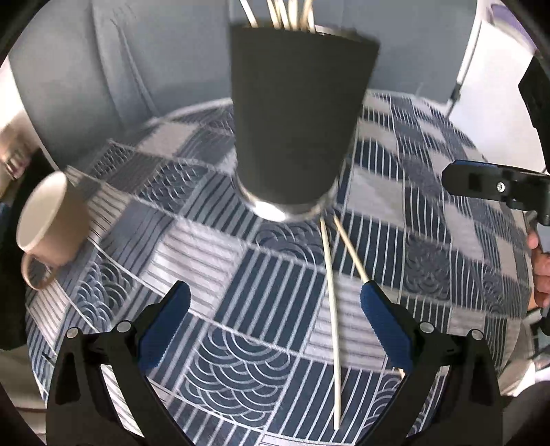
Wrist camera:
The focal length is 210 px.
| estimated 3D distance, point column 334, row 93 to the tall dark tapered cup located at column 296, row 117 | 0.03 m. |
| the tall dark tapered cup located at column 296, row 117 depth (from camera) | 0.12 m. |
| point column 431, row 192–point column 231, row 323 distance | 0.30 m. |
